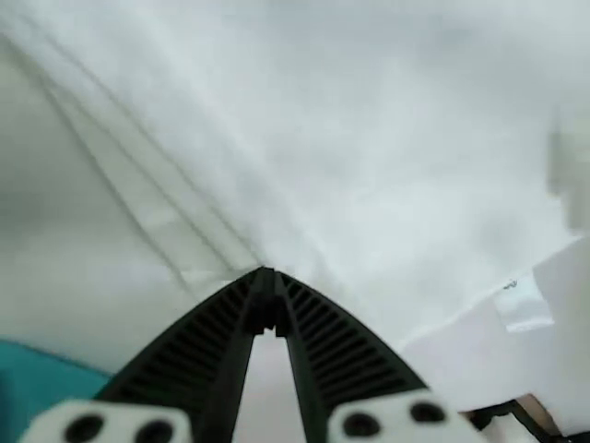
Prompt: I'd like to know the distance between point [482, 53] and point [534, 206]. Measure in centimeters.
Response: 5.5 centimeters

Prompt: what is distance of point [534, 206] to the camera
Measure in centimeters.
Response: 13.8 centimeters

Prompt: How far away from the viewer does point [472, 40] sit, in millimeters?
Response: 110 millimeters

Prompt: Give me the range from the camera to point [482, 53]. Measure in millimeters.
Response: 112 millimeters

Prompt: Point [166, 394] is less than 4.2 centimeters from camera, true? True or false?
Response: false

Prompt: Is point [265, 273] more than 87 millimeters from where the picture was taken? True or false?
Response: true

